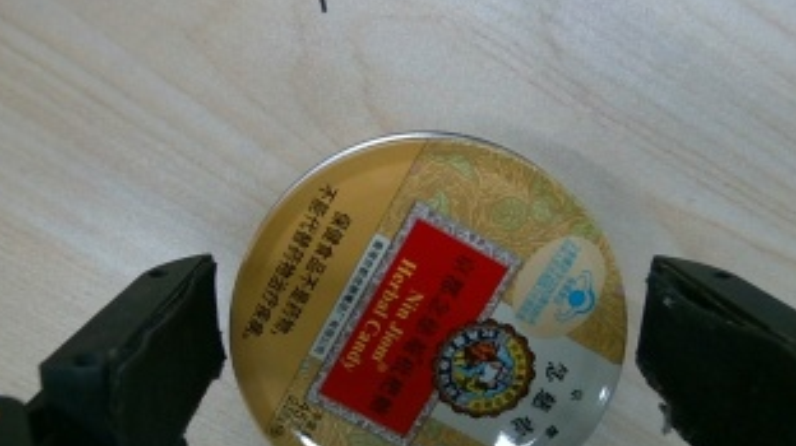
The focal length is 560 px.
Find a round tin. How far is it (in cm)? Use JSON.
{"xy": [427, 309], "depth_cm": 9.6}
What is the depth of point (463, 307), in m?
0.096
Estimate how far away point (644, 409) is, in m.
0.124
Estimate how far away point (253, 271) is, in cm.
9.1
